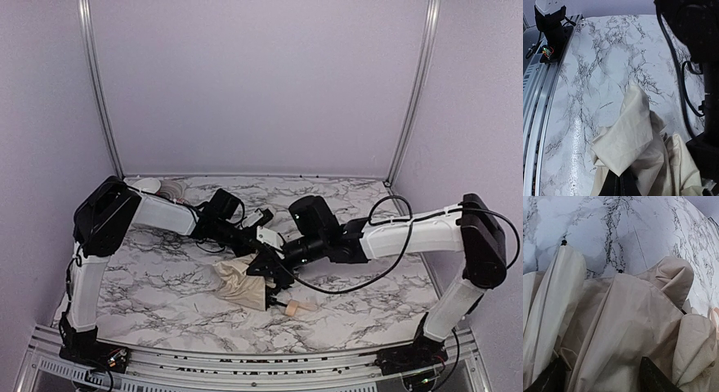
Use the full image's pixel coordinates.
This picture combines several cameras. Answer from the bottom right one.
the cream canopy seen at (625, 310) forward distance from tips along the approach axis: 0.021 meters
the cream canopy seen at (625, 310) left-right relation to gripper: right
